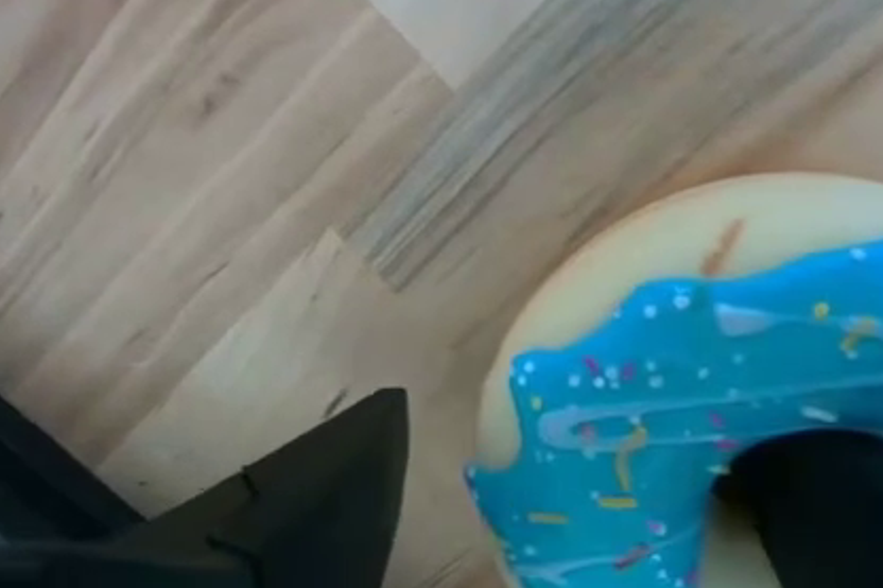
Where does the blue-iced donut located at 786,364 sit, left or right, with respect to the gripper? right
